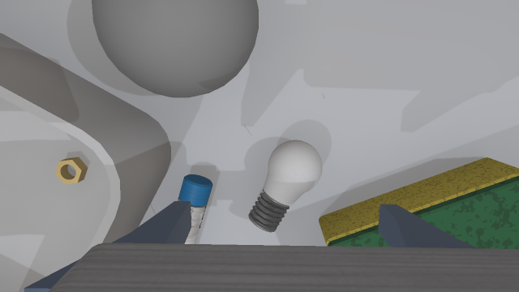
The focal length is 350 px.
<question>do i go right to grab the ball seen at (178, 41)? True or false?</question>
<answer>false</answer>
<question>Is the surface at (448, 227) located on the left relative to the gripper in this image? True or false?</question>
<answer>false</answer>
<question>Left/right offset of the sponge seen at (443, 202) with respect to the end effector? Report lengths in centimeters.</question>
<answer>right 7.3</answer>
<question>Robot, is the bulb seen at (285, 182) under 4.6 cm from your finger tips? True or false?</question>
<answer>true</answer>
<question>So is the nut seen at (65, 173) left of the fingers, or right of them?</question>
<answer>left</answer>
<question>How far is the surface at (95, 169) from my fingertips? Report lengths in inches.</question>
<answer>4.6</answer>
